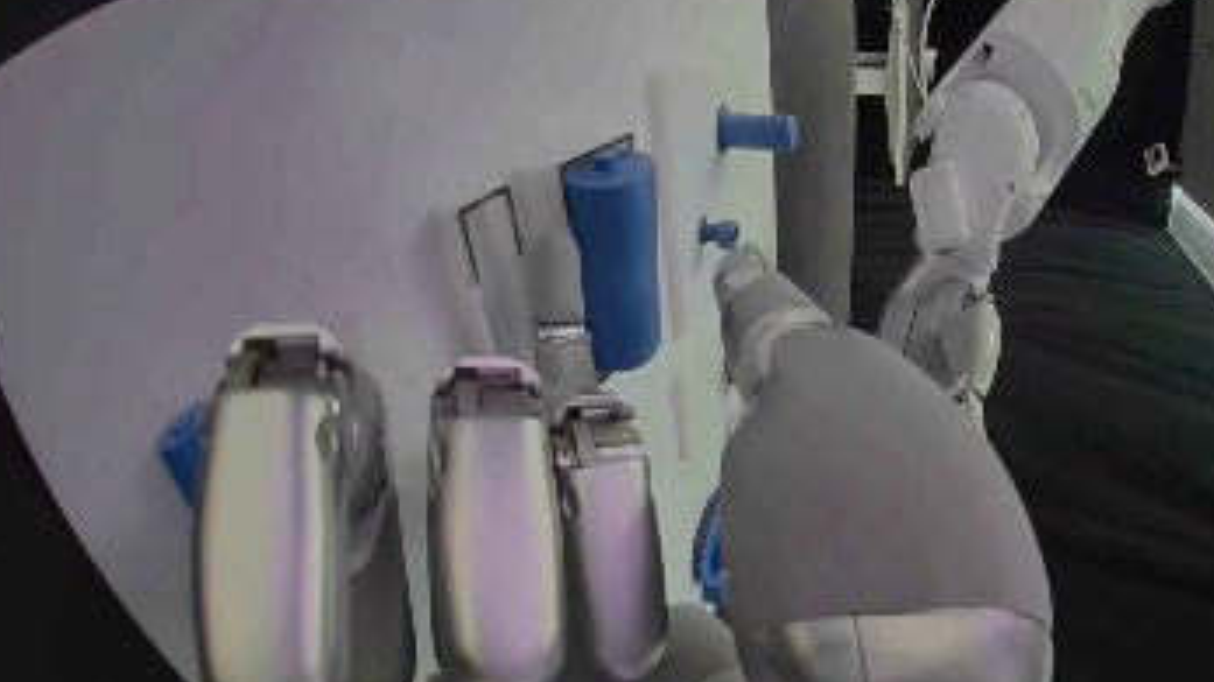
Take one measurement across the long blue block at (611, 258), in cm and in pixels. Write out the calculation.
True size ≈ 2.6 cm
Endpoints: (582, 264), (658, 251)
Size in pixels = sqrt((658 - 582)^2 + (264 - 251)^2) = 77 px
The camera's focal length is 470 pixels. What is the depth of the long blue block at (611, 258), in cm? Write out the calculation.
Distance from the camera = focal length * true size / size in pixels = 470 * 2.6 / 77 = 15.9 cm
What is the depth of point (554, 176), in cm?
14.3
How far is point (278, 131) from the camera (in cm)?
8.4
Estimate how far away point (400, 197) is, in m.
0.115
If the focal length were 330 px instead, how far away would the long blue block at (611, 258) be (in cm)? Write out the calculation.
Distance from the camera = focal length * true size / size in pixels = 330 * 2.6 / 77 = 11.1 cm
